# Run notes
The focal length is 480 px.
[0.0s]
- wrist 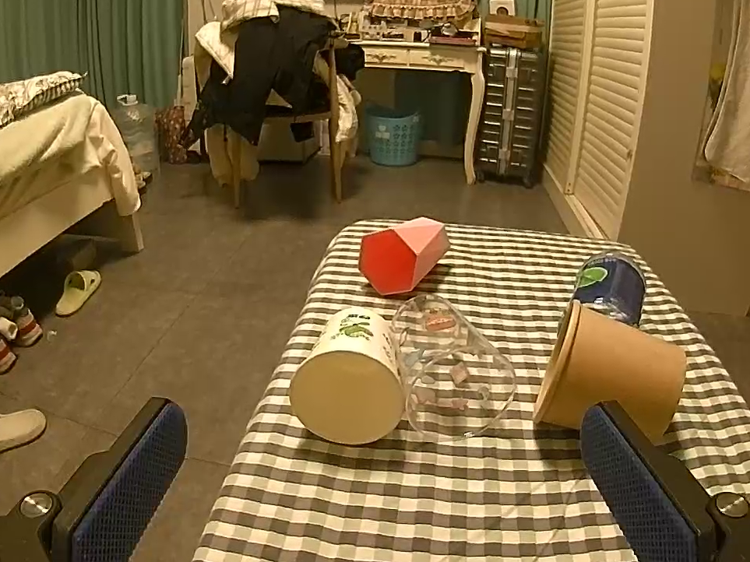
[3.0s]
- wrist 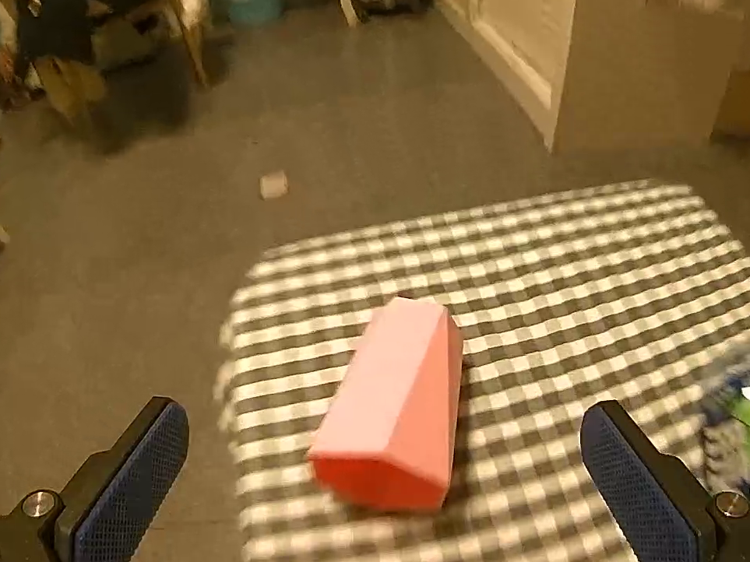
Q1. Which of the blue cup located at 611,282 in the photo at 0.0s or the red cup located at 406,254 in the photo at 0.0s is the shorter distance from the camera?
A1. blue cup

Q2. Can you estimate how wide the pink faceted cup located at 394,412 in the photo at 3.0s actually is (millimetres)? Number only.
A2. 56

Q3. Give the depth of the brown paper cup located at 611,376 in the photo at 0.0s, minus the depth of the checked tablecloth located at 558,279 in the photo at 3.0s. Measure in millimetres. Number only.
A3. -43

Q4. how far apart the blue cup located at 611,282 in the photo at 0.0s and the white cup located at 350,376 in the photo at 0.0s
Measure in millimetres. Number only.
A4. 229

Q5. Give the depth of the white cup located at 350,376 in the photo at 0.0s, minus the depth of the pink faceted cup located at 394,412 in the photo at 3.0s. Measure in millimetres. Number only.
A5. 83

